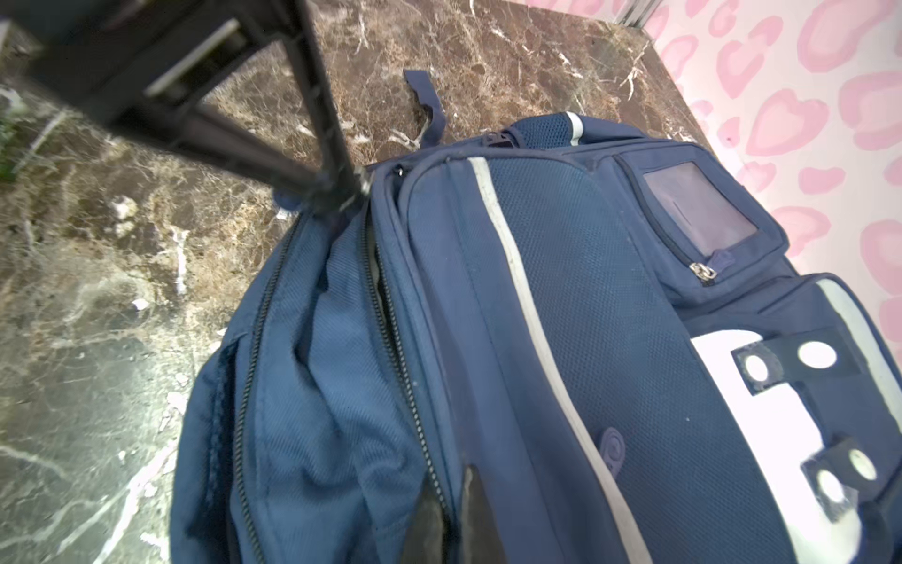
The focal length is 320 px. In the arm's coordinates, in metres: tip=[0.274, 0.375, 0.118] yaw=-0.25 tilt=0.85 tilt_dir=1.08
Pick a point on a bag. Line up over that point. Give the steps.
Bag: at (533, 361)
Where the gripper would land: (444, 463)
Offset right in the image ≈ 0.044 m
Offset up in the image ≈ 0.032 m
Image right, in the arm's axes = (cos(yaw), sin(yaw)) = (cos(-0.25), sin(-0.25)) = (0.969, -0.247)
Image up, in the arm's axes = (-sin(yaw), cos(yaw)) = (0.247, 0.969)
Move = offset right · image right + offset up · image up = 0.044 · (0.969, -0.247) + 0.032 · (0.247, 0.969) = (0.051, 0.020) m
Goal = tip + move = (0.274, 0.375) + (0.051, 0.020) = (0.325, 0.395) m
Distance to move = √(0.051² + 0.020²) = 0.055 m
Lined up before moving (within 0.02 m)? 0.055 ≥ 0.02, so no
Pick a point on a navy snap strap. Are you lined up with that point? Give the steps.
Navy snap strap: at (418, 77)
Where the gripper would land: (444, 463)
Offset right in the image ≈ 0.008 m (as if seen from straight overhead; perspective puts the point's pixel left of the landing spot)
Offset up in the image ≈ 0.304 m
Image right, in the arm's axes = (cos(yaw), sin(yaw)) = (cos(-0.25), sin(-0.25)) = (0.969, -0.247)
Image up, in the arm's axes = (-sin(yaw), cos(yaw)) = (0.247, 0.969)
Move = offset right · image right + offset up · image up = 0.008 · (0.969, -0.247) + 0.304 · (0.247, 0.969) = (0.083, 0.293) m
Goal = tip + move = (0.274, 0.375) + (0.083, 0.293) = (0.357, 0.668) m
Distance to move = √(0.083² + 0.293²) = 0.305 m
Lined up (within 0.02 m)? 0.305 ≥ 0.02, so no
